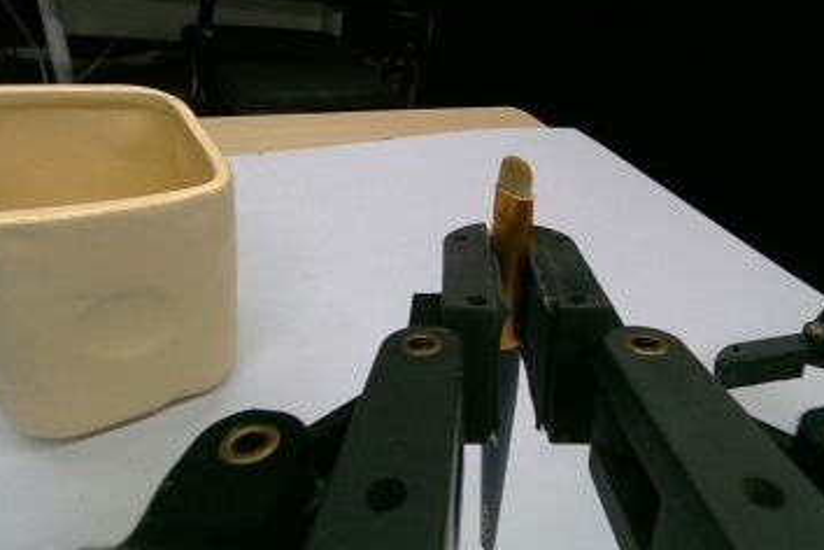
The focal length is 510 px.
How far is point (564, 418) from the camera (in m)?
0.085
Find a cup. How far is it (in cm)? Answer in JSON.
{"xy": [108, 206], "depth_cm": 14.7}
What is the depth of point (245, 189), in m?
0.357
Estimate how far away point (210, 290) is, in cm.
18.9
